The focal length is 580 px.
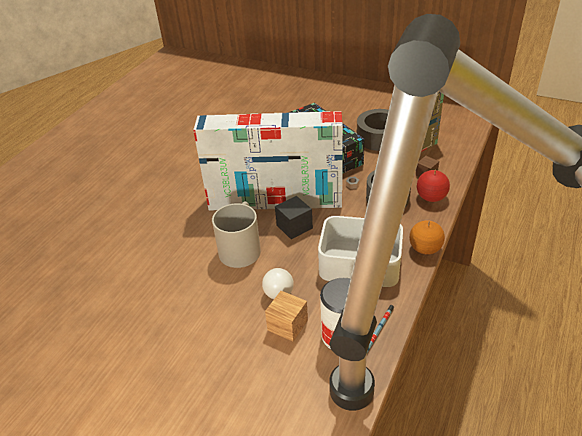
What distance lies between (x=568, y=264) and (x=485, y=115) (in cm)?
154.3

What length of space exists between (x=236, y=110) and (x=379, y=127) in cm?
38.8

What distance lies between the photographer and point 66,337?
102.1 centimetres

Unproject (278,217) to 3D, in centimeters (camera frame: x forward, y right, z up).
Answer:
(118.6, -2.6, 0.1)

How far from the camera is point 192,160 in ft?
4.61

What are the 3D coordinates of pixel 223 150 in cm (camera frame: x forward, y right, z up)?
(115.4, -13.3, 13.4)

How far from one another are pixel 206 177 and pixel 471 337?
0.98 metres

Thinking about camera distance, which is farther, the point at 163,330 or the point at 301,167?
the point at 301,167

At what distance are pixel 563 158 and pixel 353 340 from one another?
34.2 cm

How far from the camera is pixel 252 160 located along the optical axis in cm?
116.9

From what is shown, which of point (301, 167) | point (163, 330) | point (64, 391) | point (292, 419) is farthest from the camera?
point (301, 167)

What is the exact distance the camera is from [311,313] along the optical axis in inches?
40.66

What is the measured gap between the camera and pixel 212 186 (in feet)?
3.99

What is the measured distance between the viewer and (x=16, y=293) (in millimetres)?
1107

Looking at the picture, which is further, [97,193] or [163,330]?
[97,193]

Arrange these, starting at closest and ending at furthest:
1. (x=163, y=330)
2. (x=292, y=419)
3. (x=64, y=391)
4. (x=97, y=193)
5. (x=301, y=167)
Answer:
(x=292, y=419), (x=64, y=391), (x=163, y=330), (x=301, y=167), (x=97, y=193)

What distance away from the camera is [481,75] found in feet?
1.76

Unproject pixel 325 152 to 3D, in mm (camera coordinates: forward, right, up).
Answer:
(1151, 68, 128)

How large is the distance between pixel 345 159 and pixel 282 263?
0.32 meters

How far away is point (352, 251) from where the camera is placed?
1140 mm

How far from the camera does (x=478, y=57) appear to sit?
4.858 feet
